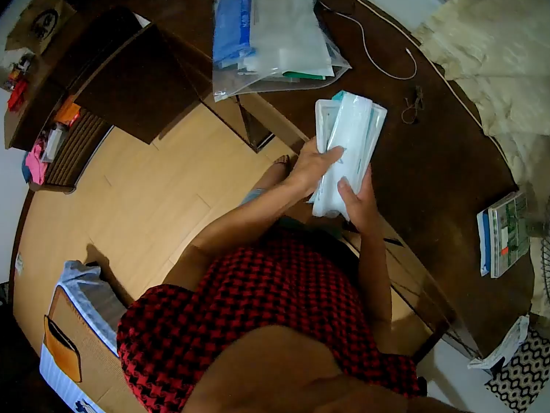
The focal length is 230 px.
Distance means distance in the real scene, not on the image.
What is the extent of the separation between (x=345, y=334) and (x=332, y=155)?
27.4cm

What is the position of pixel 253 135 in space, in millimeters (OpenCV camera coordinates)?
(-108, -356, 1097)

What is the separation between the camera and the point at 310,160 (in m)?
0.351

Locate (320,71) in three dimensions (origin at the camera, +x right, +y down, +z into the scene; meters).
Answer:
(0.094, -0.292, 0.421)

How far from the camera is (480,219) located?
17.71 inches

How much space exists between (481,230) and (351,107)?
53.6 cm

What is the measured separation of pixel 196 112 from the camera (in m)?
1.127

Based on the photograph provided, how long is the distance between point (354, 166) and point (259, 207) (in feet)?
0.589

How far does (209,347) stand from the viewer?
178 mm

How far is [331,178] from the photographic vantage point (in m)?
0.407

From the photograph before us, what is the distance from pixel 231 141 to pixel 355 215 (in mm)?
926

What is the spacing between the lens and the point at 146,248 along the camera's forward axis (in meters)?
1.201

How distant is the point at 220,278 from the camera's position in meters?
0.275

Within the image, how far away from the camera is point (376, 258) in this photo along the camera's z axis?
1.196ft

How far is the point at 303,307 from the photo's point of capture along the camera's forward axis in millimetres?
272

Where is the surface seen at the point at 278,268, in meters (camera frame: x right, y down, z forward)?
(0.005, 0.087, 0.313)

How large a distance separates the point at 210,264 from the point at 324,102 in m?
0.305
